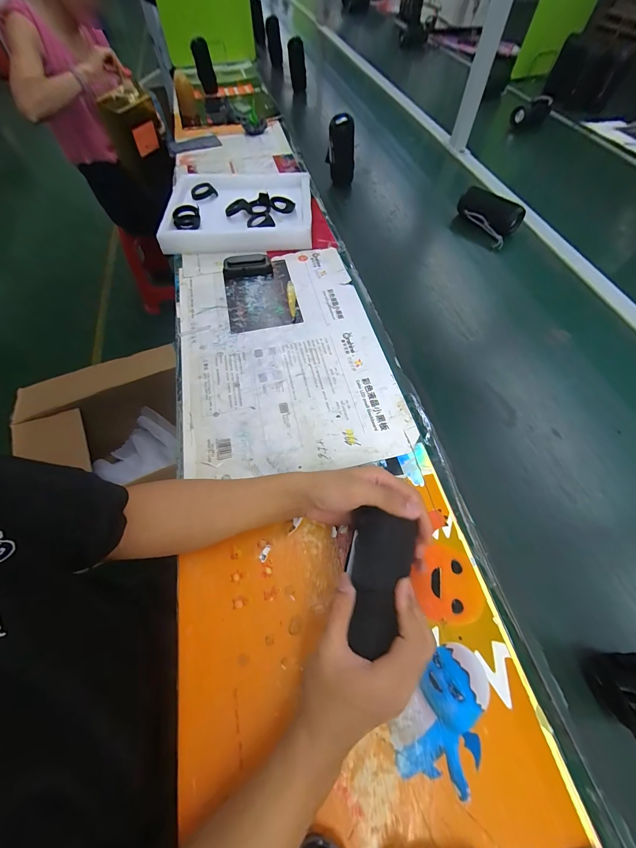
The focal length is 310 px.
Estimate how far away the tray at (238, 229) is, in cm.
77.7
